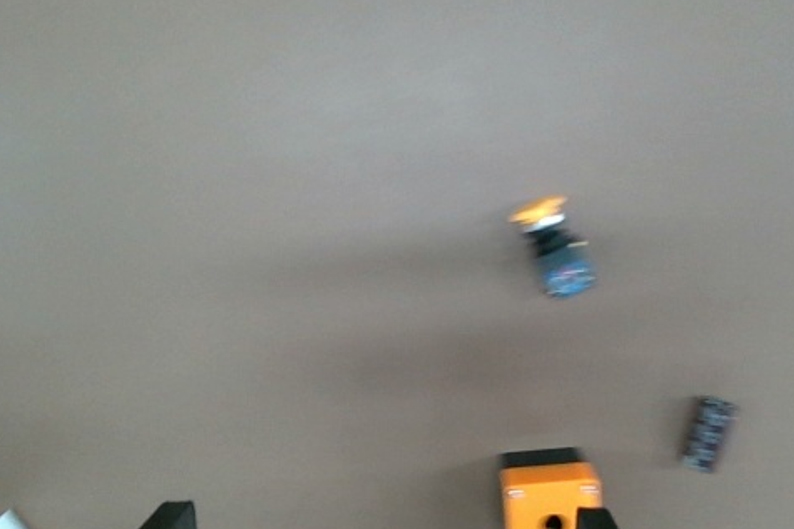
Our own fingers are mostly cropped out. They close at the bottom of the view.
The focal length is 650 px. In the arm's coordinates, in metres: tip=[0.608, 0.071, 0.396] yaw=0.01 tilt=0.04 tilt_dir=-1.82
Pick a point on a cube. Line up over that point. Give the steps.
Cube: at (549, 506)
Where the gripper would land: (421, 288)
Error right in the image ≈ 0.101 m
Error up in the image ≈ -0.170 m
Image right, in the arm's axes = (cos(yaw), sin(yaw)) = (cos(0.01), sin(0.01)) = (1.000, 0.010)
Image up, in the arm's axes = (-sin(yaw), cos(yaw)) = (-0.010, 1.000)
Move = error right × image right + error up × image up = 0.101 × (1.000, 0.010) + (-0.170) × (-0.010, 1.000) = (0.103, -0.169) m
New position = tip + move = (0.608, 0.071) + (0.103, -0.169) = (0.711, -0.098) m
Distance to move = √(0.103² + (-0.169)²) = 0.198 m
Lined up before moving (within 0.02 m)? 0.198 ≥ 0.02, so no
